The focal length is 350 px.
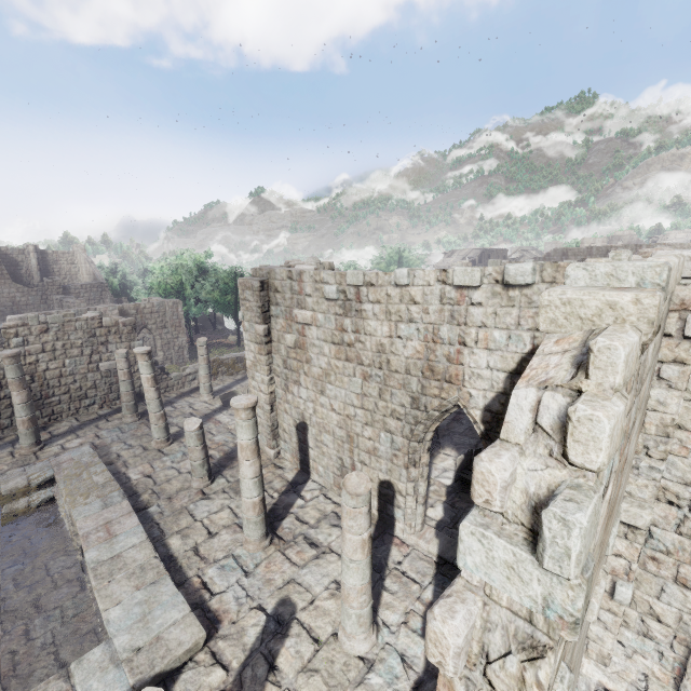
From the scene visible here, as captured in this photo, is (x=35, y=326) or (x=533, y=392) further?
(x=35, y=326)

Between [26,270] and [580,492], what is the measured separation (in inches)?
2407

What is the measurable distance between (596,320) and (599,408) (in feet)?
3.27

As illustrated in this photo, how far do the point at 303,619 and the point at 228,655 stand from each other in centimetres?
147

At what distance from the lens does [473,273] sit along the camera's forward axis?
21.7ft

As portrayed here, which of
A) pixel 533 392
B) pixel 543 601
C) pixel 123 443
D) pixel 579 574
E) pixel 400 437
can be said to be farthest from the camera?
pixel 123 443

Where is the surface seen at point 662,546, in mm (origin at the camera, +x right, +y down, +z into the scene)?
(4908, 3119, 5352)

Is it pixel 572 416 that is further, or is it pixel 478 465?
pixel 478 465

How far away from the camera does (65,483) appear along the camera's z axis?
10.8 m

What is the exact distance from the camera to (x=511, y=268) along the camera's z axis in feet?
20.1

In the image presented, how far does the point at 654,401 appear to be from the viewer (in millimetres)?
4906

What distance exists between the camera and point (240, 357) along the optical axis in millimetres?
22422

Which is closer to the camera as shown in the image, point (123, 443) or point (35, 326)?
point (123, 443)

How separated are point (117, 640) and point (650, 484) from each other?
9375mm

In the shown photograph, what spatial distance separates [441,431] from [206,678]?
10965 millimetres

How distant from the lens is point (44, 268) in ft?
151

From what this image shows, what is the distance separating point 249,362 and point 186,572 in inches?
253

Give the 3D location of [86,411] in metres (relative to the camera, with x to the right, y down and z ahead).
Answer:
(-12.54, 3.22, 16.75)

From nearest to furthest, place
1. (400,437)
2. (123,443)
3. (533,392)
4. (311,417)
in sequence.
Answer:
(533,392), (400,437), (311,417), (123,443)

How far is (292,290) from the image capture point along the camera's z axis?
10562 mm

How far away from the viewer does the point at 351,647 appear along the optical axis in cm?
632

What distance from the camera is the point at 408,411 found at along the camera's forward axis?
8383 millimetres

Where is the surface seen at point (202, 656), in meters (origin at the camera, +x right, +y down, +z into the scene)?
(-2.62, 5.70, 6.32)
